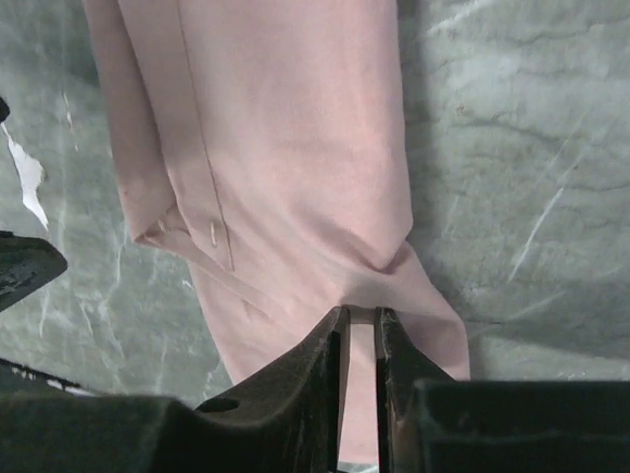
Prompt: Left or right of the gripper: the pink cloth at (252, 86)?
Response: Left

Prompt: How far in the gripper's pointing direction does the pink cloth lie beyond the fingertips?
Response: About 3.3 centimeters

